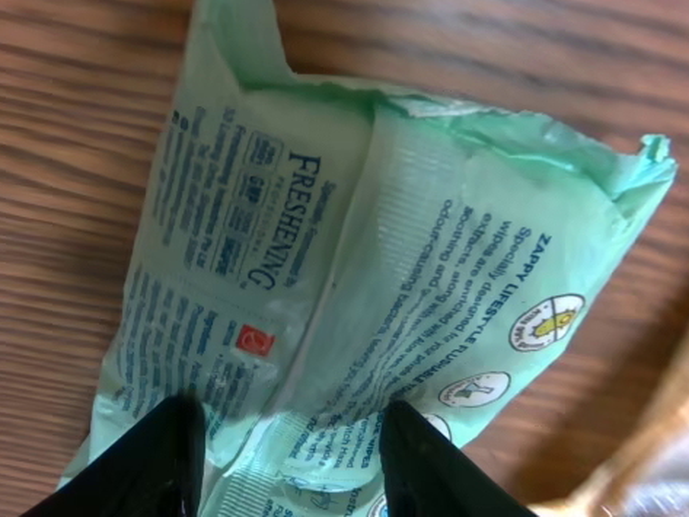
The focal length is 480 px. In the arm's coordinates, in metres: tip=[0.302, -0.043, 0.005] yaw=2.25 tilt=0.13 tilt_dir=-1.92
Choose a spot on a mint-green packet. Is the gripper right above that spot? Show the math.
Mint-green packet: pixel (391, 227)
Going straight down, the gripper lands at: (282, 423)
Error right in the picture ≈ 0.018 m
Error up in the picture ≈ 0.042 m
Picture right, in the arm's axes = (cos(yaw), sin(yaw)) = (cos(2.25), sin(2.25)) = (-0.628, 0.778)
Picture up, in the arm's axes = (-sin(yaw), cos(yaw)) = (-0.778, -0.628)
Move = error right × picture right + error up × picture up = 0.018 × (-0.628, 0.778) + 0.042 × (-0.778, -0.628) = (-0.044, -0.012) m
New position = tip + move = (0.302, -0.043) + (-0.044, -0.012) = (0.258, -0.055) m
Distance to move = √((-0.044)² + (-0.012)²) = 0.046 m
Lined up (within 0.02 m)? 0.046 ≥ 0.02, so no
